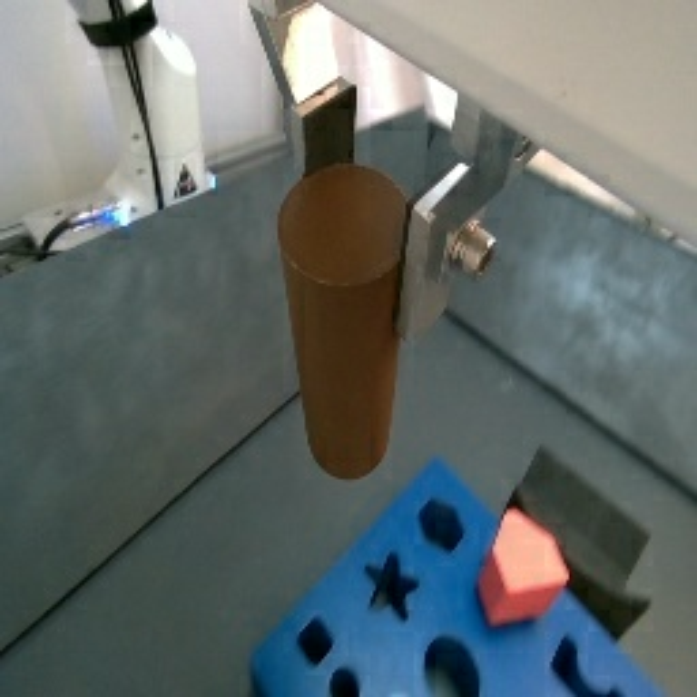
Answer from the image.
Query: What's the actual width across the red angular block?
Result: 5.7 centimeters
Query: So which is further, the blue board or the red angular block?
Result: the blue board
